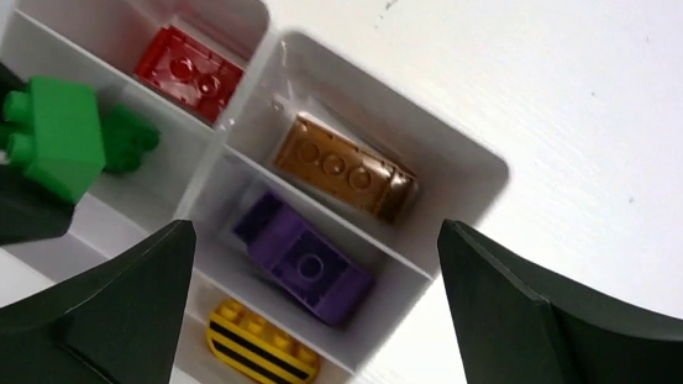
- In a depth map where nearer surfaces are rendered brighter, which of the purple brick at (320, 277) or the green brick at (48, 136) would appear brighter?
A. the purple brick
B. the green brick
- B
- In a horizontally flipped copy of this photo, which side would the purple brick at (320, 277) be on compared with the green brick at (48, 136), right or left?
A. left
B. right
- A
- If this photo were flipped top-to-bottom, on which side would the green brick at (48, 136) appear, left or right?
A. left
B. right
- A
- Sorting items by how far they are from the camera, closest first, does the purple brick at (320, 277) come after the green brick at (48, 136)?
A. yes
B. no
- A
